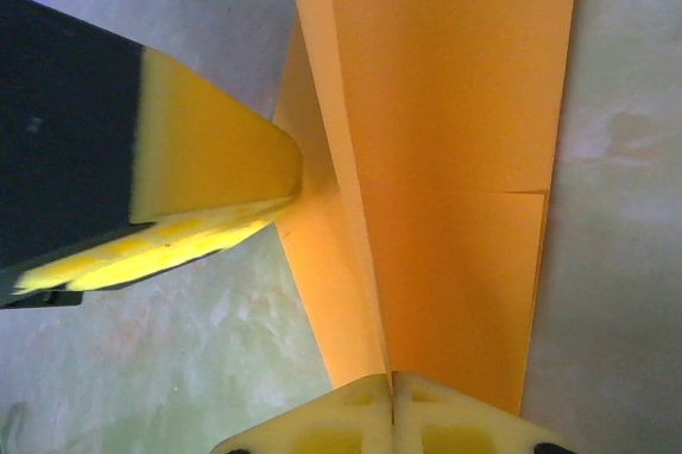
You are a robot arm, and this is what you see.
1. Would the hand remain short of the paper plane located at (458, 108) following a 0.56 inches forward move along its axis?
Yes.
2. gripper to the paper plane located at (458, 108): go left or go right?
right
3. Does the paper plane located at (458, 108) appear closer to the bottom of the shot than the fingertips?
No.
